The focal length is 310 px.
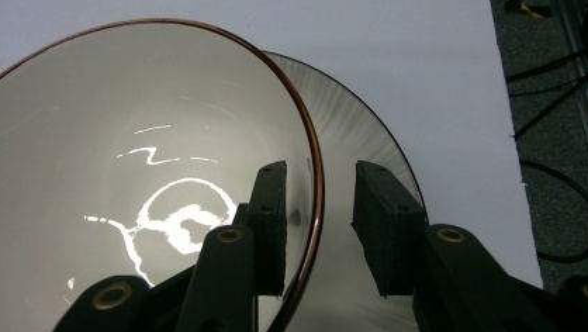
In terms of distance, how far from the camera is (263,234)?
0.073m

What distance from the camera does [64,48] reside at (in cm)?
9.6

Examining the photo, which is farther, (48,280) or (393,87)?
(393,87)

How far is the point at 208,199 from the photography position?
0.136 meters

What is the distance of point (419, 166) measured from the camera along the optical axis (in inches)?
5.72

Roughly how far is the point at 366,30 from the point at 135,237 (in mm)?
163

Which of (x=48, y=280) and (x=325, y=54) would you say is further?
(x=325, y=54)

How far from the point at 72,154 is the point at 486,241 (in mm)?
176

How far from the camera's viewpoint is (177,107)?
0.431ft

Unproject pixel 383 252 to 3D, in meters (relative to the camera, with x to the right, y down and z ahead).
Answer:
(0.022, 0.021, 0.075)

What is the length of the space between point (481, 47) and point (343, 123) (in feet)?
0.330

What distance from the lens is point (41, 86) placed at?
3.94 inches

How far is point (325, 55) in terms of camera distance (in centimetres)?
17.4

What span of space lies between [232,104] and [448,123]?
0.346 ft

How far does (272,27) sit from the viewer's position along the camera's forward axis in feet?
0.611

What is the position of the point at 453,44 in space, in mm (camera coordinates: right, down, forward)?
(89, -68, 169)

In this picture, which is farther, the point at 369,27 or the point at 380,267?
the point at 369,27

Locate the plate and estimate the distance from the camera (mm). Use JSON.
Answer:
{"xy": [363, 131], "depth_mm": 126}
